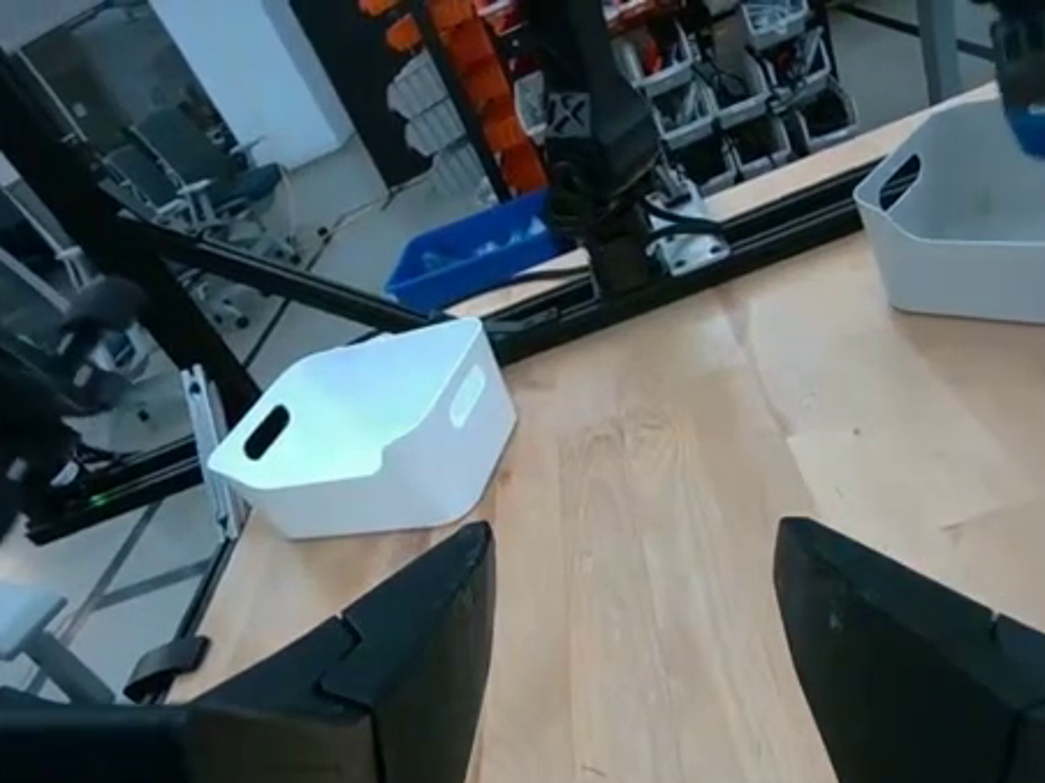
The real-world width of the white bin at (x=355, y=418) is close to 21.0 cm.
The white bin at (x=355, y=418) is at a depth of 61.0 cm.
